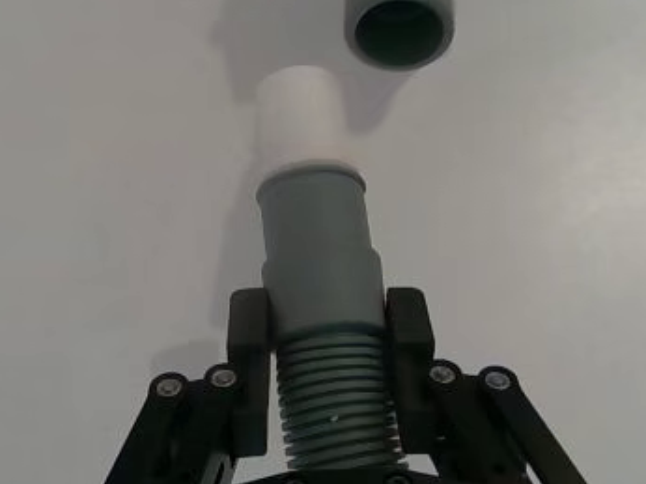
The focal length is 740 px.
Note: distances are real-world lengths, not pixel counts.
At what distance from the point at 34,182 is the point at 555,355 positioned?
207 millimetres

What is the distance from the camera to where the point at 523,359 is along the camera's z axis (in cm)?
26.8

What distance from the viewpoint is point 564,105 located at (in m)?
0.32

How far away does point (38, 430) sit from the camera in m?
0.24

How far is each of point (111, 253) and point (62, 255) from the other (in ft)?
0.06

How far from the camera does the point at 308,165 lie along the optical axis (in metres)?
0.17

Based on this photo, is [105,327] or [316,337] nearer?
[316,337]

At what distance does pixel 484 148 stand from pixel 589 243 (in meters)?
0.06

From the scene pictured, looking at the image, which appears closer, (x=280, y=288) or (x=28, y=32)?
(x=280, y=288)

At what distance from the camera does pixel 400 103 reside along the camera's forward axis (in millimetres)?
314

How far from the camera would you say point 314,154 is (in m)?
0.17

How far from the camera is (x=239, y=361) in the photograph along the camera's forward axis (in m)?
0.15

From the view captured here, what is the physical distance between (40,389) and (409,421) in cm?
14.9

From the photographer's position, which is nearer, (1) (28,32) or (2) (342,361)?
(2) (342,361)

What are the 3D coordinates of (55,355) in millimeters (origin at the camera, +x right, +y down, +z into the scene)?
(-92, 39, 249)

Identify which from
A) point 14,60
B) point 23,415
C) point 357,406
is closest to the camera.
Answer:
point 357,406

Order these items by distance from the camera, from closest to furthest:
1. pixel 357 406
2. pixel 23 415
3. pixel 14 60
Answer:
pixel 357 406 < pixel 23 415 < pixel 14 60

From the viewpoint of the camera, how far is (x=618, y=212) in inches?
11.81

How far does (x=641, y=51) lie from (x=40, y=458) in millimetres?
302

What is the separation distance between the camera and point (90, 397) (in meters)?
0.24

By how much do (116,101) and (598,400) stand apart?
0.22 meters

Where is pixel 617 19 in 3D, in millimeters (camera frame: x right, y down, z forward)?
(137, -104, 343)

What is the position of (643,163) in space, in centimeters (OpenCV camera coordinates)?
(13.5, -3.3, 31.1)
